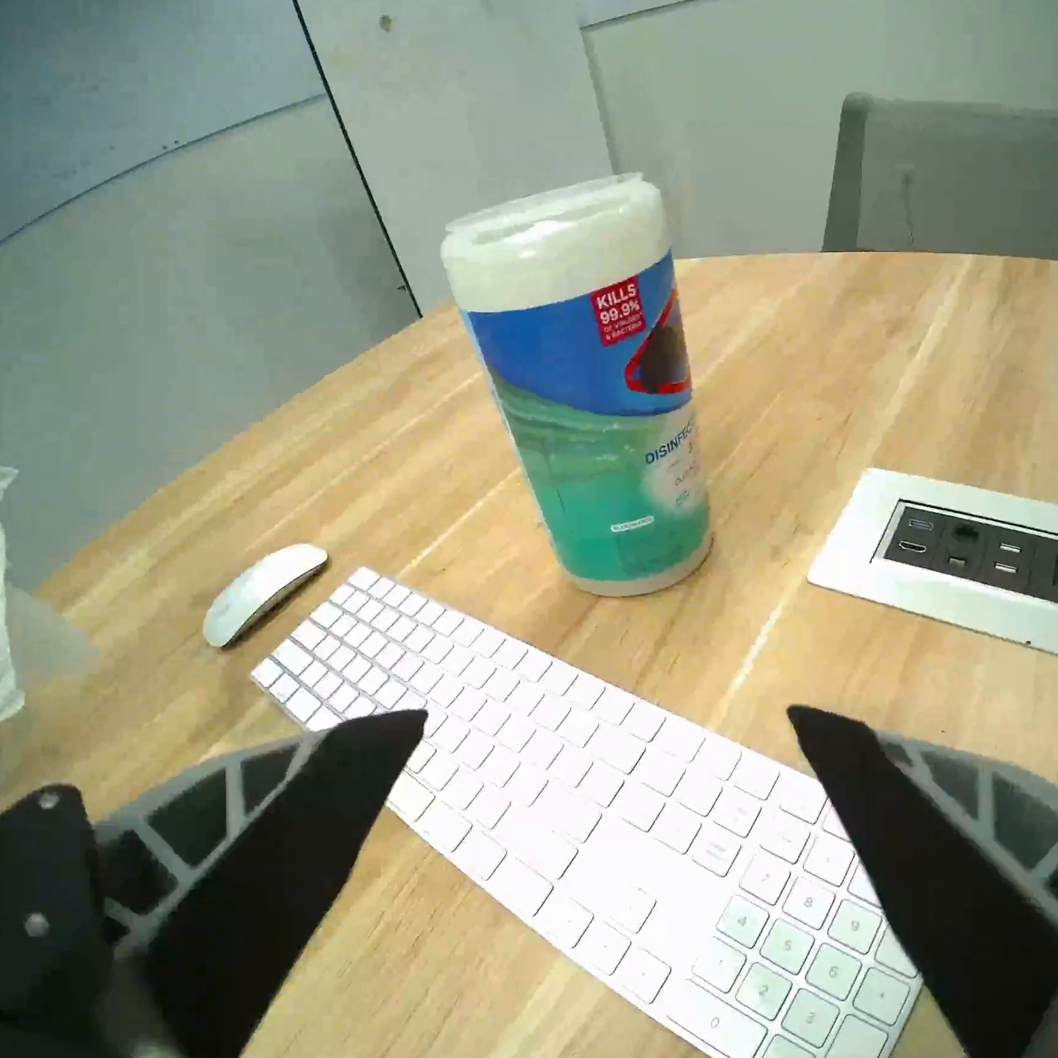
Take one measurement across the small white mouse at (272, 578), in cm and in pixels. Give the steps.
Actual span ≈ 11.0 cm
Endpoints: (204, 635), (314, 545)
Span in pixels = √((314 - 204)² + (635 - 545)²) = 142 px
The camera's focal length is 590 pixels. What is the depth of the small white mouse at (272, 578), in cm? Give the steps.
Depth = focal length × actual span / span in pixels = 590 × 11.0 / 142 = 45.7 cm
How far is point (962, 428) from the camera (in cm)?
41.5
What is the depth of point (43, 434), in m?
1.369
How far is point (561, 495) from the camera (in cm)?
31.7
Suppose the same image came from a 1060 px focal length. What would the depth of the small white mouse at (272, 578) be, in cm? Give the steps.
Depth = focal length × actual span / span in pixels = 1060 × 11.0 / 142 = 82.1 cm
